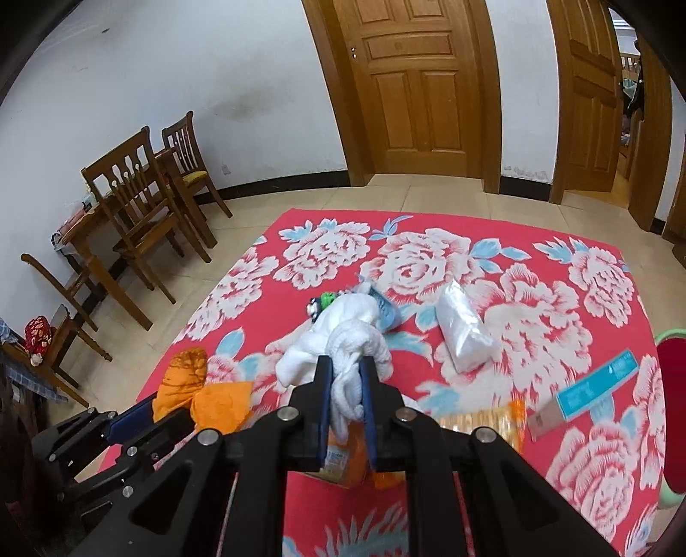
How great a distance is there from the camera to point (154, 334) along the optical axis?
113.4 cm

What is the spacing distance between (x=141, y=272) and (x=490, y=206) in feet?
7.141

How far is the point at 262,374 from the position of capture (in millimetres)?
220

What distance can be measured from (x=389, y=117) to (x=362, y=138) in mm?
234

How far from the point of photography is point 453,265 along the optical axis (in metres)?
0.259

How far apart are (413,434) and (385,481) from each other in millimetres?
95

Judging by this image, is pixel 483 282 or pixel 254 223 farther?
pixel 254 223

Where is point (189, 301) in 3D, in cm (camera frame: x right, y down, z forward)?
(-82.6, 1.6, 123.5)

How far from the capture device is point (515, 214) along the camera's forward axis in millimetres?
1153

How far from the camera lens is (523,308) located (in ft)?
0.666

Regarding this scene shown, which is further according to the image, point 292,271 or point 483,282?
point 292,271

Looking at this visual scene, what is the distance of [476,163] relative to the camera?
1377mm

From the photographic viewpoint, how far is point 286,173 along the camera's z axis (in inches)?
69.86

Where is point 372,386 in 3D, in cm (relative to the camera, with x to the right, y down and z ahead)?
(1.1, 3.4, 9.6)

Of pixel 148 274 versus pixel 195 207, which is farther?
pixel 195 207

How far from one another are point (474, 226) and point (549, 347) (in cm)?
18.3

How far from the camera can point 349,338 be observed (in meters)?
0.119
